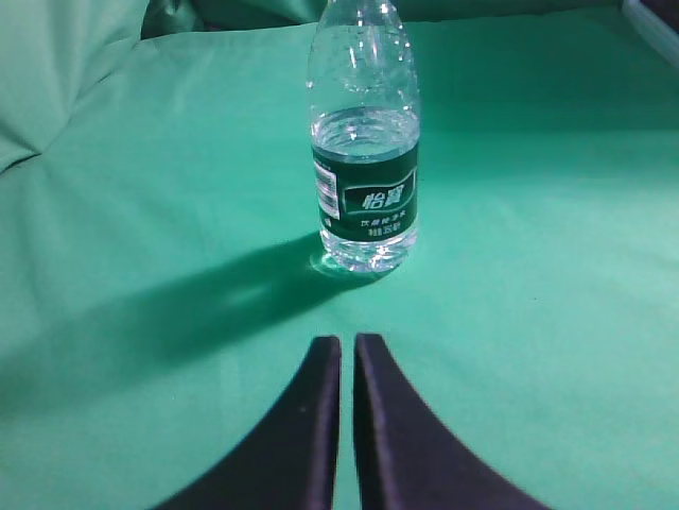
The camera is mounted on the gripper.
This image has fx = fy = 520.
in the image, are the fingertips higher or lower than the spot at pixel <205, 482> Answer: higher
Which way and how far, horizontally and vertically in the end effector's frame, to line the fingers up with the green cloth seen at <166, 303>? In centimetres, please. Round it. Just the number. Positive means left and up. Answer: (+11, -8)
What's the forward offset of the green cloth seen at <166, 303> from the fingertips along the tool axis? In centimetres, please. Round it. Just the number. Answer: 18
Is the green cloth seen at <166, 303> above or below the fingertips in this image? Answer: above
